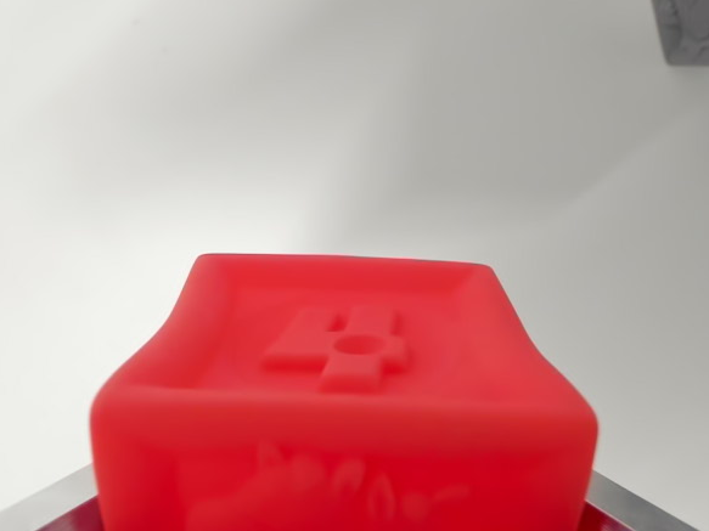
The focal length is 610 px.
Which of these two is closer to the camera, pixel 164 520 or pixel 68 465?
pixel 164 520

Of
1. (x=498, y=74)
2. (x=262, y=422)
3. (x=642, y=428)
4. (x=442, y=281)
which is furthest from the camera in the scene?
(x=642, y=428)

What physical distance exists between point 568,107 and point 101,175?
0.490 feet

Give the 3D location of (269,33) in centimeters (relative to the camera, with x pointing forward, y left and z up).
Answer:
(18.6, 2.6, 7.0)

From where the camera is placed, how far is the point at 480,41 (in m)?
0.19

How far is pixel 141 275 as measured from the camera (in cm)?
20.9

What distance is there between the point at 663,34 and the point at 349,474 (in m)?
0.17

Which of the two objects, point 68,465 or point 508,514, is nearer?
point 508,514

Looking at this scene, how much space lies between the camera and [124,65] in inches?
7.42

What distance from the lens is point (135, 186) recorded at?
20.0 centimetres

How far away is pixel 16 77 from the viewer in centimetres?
18.9

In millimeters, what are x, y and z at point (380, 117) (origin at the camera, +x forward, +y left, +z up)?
(194, -8, 47)

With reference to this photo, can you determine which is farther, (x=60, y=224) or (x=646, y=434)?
(x=646, y=434)

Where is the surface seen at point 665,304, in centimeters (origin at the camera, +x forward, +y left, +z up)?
(21.3, -10.6, -1.3)

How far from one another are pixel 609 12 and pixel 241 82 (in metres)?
0.11

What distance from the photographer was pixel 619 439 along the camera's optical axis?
229 mm

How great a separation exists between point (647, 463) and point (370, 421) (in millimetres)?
204

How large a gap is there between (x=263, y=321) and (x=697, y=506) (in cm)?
22.3

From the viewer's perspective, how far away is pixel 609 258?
0.681 feet

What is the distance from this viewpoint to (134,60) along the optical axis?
18.8cm

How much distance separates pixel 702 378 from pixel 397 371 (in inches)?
7.40

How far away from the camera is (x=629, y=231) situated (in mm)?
205

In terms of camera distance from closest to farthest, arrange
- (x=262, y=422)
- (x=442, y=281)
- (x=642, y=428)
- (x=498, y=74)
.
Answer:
1. (x=262, y=422)
2. (x=442, y=281)
3. (x=498, y=74)
4. (x=642, y=428)
